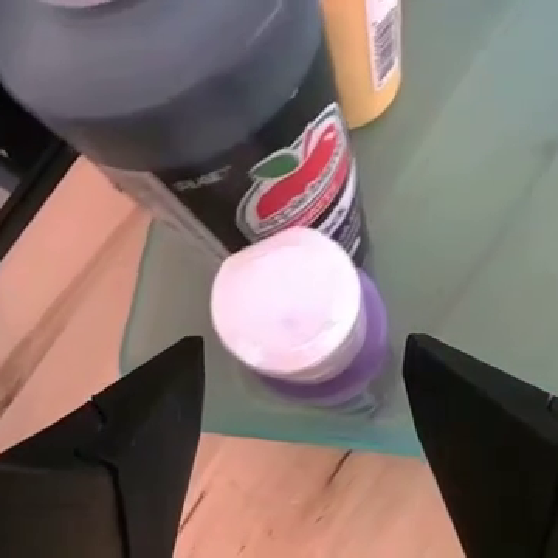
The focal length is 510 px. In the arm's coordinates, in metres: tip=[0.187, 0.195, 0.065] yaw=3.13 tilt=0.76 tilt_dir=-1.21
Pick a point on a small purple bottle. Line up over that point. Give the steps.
Small purple bottle: at (303, 323)
Going straight down, the gripper lands at: (316, 363)
Error right in the picture ≈ 0.004 m
Error up in the picture ≈ 0.003 m
Picture right, in the arm's axes = (cos(yaw), sin(yaw)) = (cos(3.13), sin(3.13)) = (-1.000, 0.012)
Picture up, in the arm's axes = (-sin(yaw), cos(yaw)) = (-0.012, -1.000)
Move = error right · picture right + error up · picture up = 0.004 · (-1.000, 0.012) + 0.003 · (-0.012, -1.000) = (-0.004, -0.003) m
Target = tip + move = (0.187, 0.195) + (-0.004, -0.003) = (0.183, 0.192) m
Length of the move = √((-0.004)² + (-0.003)²) = 0.005 m
Lined up already (within 0.02 m)? 0.005 < 0.02, so yes
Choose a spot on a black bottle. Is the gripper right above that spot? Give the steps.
Black bottle: at (194, 107)
Going straight down, the gripper lands at: (316, 363)
Error right in the picture ≈ -0.001 m
Error up in the picture ≈ 0.023 m
Picture right, in the arm's axes = (cos(yaw), sin(yaw)) = (cos(3.13), sin(3.13)) = (-1.000, 0.012)
Picture up, in the arm's axes = (-sin(yaw), cos(yaw)) = (-0.012, -1.000)
Move = error right · picture right + error up · picture up = -0.001 · (-1.000, 0.012) + 0.023 · (-0.012, -1.000) = (0.001, -0.023) m
Target = tip + move = (0.187, 0.195) + (0.001, -0.023) = (0.188, 0.172) m
Length of the move = √(0.001² + (-0.023)²) = 0.023 m
Lined up (within 0.02 m)? 0.023 ≥ 0.02, so no
